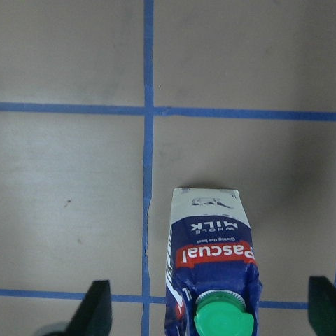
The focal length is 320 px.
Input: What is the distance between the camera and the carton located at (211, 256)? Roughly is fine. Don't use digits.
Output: two hundred thirteen millimetres
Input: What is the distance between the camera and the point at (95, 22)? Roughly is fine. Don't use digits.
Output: three hundred forty millimetres
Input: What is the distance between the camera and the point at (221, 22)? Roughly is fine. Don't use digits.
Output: three hundred thirty millimetres
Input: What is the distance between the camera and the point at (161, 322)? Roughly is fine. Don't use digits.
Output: four hundred twenty-seven millimetres
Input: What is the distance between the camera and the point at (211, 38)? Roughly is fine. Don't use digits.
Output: three hundred thirty-five millimetres
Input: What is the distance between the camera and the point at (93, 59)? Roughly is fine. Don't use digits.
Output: three hundred fifty millimetres
